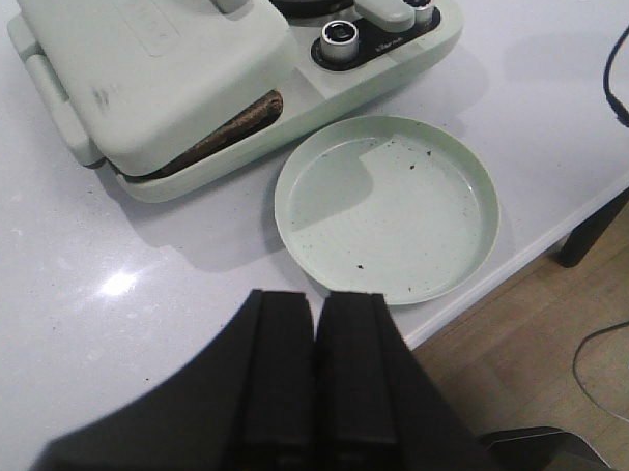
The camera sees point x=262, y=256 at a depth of 42 cm.
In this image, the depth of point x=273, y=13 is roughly 35 cm.
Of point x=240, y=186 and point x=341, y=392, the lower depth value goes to point x=341, y=392.
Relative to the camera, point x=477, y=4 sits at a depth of 56 cm.
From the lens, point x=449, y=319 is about 39 cm away.
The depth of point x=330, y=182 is 44 cm.
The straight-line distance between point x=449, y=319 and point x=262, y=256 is 16 cm.
